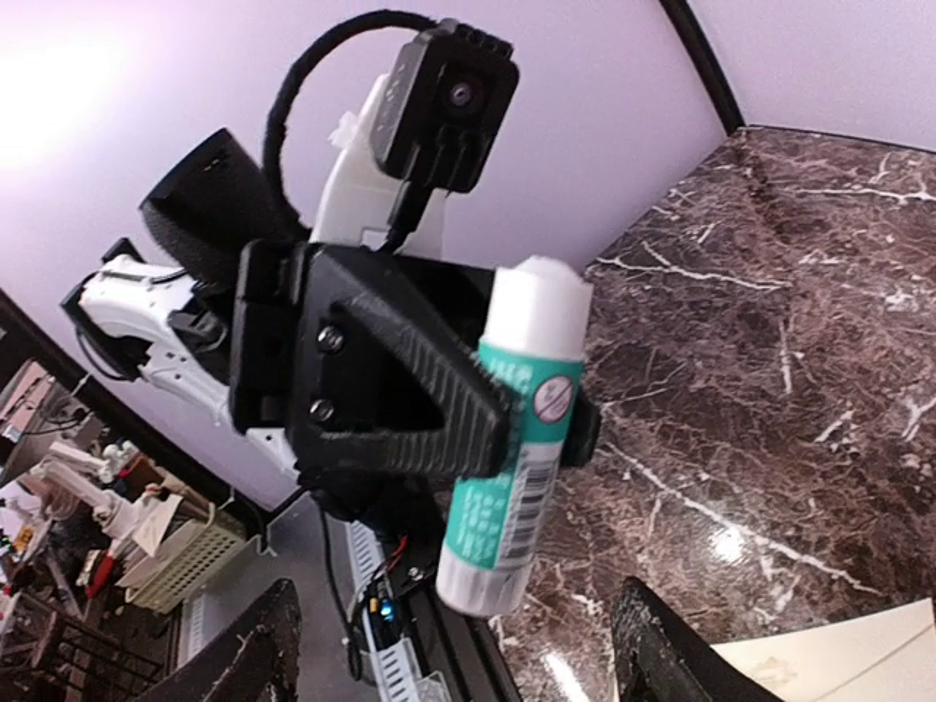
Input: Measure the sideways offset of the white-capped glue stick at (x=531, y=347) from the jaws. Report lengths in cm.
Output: 1.5cm to the right
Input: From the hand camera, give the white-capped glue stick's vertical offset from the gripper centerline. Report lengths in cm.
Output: 4.6cm up
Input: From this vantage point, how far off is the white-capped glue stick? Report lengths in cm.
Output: 9.8cm
